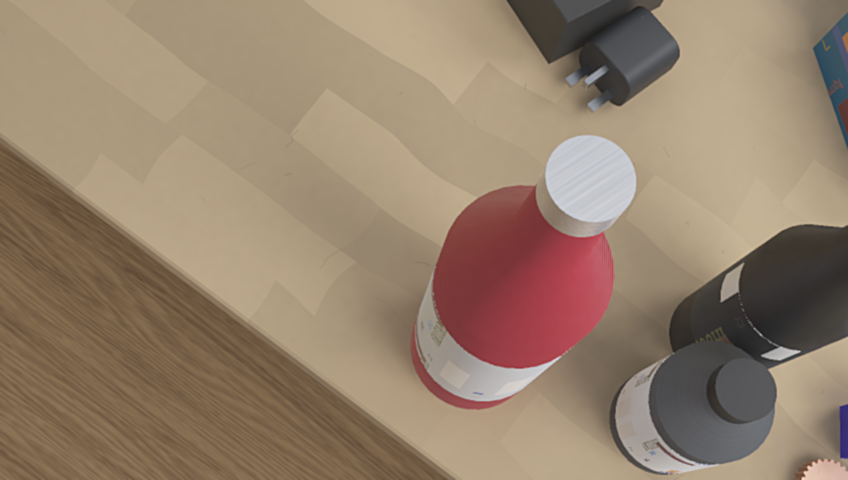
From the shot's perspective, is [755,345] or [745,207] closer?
[755,345]

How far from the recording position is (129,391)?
1.279 m

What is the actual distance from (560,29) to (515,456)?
0.857ft

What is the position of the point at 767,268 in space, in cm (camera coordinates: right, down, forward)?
(16.6, 1.4, 50.0)

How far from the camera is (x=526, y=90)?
67.6cm

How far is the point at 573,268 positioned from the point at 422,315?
156 mm

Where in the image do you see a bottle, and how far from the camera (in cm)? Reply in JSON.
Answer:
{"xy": [522, 277], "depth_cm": 40.0}

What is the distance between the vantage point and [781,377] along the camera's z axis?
2.085 feet

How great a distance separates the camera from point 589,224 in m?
0.336

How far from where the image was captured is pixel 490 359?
46.1cm

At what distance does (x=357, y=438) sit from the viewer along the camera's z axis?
1286mm

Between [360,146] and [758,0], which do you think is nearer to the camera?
[360,146]

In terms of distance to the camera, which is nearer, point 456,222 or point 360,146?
point 456,222

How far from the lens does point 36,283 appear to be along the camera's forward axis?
1.307m

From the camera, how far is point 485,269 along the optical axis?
41.4cm

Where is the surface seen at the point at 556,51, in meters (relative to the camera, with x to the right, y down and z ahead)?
(0.085, -0.121, 0.666)

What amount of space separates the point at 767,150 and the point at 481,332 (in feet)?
1.086

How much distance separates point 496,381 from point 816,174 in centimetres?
30.0
